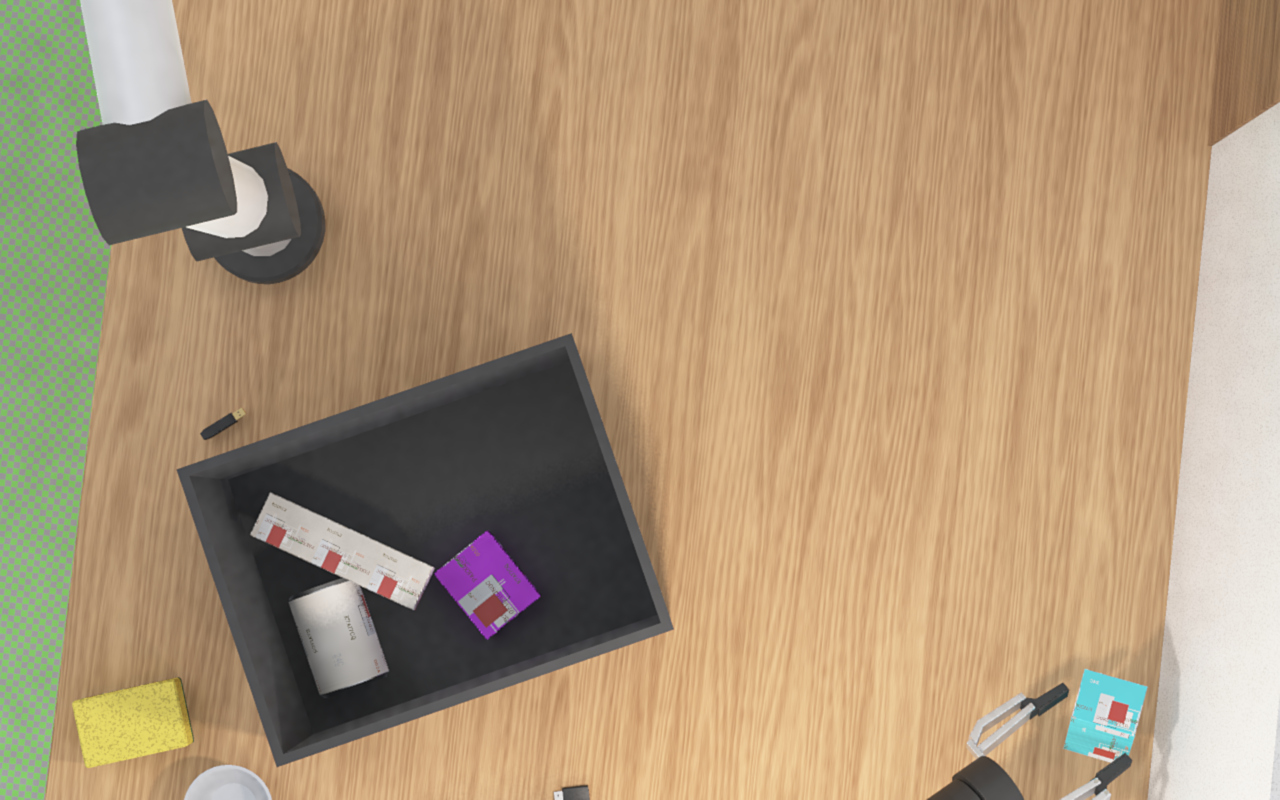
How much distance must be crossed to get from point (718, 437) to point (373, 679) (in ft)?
1.432

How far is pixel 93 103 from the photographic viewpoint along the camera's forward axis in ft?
10.397

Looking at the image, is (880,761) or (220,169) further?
(880,761)

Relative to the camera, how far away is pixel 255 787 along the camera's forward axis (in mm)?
2514

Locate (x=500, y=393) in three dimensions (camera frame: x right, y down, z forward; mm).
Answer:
(-146, -7, 2542)

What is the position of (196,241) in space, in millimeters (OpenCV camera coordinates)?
(-425, -152, 2326)

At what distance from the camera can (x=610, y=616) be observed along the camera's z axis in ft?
8.303

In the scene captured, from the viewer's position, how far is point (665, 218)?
255.4 centimetres

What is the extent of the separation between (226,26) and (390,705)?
0.735 m

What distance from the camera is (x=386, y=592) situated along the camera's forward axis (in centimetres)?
244.3

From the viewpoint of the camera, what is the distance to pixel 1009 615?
253.4cm

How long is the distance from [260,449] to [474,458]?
28.9cm

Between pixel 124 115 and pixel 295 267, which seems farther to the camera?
pixel 295 267

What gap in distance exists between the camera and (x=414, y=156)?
8.391 ft

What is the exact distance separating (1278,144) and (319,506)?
103.1 centimetres

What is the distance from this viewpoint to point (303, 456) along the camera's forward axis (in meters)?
2.539

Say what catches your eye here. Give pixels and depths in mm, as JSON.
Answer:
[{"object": "can", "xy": [338, 637], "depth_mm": 2456}, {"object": "box", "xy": [487, 584], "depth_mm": 2505}]

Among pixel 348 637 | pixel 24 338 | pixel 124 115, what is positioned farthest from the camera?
pixel 24 338
